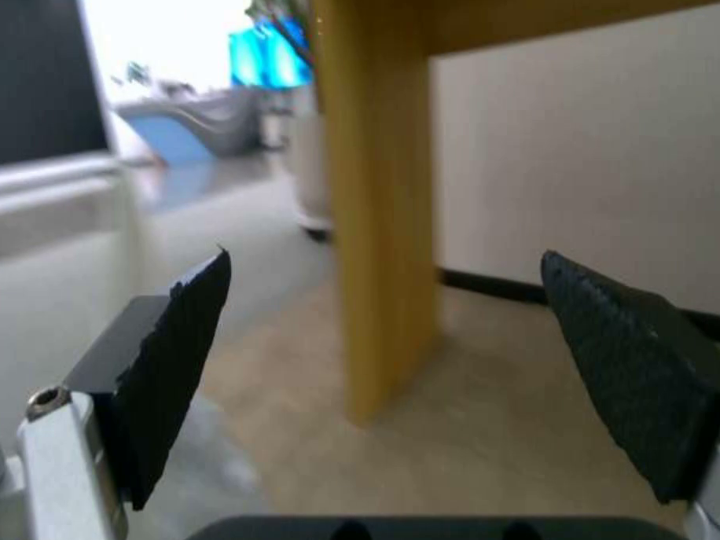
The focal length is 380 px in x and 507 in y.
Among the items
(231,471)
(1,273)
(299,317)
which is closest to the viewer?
(231,471)

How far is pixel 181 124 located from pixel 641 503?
559.6cm

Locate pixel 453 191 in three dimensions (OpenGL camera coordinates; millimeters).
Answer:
(322, 202, -1311)

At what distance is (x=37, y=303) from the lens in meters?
1.646

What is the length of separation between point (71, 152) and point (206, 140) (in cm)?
156.7

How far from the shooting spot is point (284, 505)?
0.728m

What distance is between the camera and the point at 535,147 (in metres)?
1.118

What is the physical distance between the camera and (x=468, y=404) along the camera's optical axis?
2.942 feet

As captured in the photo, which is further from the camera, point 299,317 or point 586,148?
point 299,317

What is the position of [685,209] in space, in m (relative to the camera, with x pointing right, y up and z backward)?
(0.805, 0.112, -0.940)

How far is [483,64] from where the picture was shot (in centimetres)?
115.3

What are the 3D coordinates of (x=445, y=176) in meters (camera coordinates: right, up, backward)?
(0.293, 0.242, -1.317)

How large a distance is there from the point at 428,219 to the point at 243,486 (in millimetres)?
665

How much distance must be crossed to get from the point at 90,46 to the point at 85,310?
4323 millimetres

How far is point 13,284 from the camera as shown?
1.870 meters

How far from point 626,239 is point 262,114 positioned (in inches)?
210.09

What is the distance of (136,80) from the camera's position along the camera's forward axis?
4871mm

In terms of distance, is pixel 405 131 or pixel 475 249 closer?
pixel 405 131

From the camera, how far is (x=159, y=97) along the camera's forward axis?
4988mm

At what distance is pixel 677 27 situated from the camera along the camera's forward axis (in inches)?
34.49

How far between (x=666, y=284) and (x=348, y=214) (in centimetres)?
86.1

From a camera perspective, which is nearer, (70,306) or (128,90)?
(70,306)

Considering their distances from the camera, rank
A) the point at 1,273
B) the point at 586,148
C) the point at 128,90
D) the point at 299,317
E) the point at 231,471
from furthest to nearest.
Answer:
1. the point at 128,90
2. the point at 1,273
3. the point at 299,317
4. the point at 586,148
5. the point at 231,471
